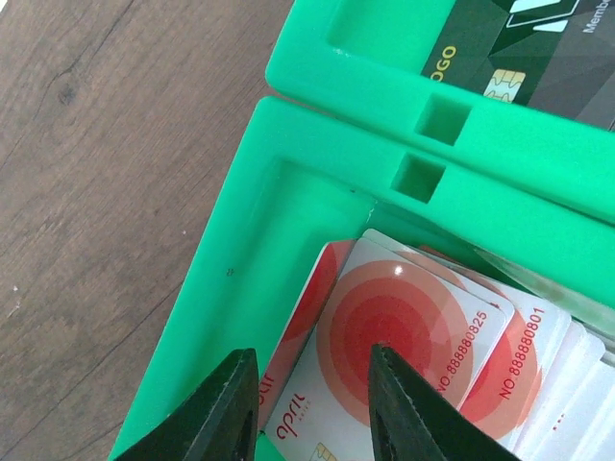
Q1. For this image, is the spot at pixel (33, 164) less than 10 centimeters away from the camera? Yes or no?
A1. No

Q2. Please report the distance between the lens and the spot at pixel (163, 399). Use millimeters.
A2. 76 millimeters

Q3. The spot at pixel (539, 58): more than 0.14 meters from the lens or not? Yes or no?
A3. No

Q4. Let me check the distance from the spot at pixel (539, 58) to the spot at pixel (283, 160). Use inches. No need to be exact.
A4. 3 inches

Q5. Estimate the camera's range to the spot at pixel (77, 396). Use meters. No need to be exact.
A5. 0.20 meters

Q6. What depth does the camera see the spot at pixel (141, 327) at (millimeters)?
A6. 185 millimeters

